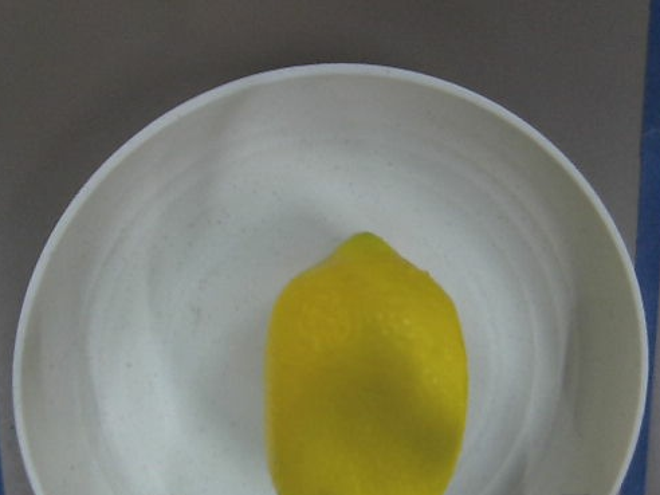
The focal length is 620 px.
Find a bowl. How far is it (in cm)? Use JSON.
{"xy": [168, 262], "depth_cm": 20.2}
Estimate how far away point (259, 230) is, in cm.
20.4
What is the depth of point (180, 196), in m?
0.20
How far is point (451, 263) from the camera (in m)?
0.21
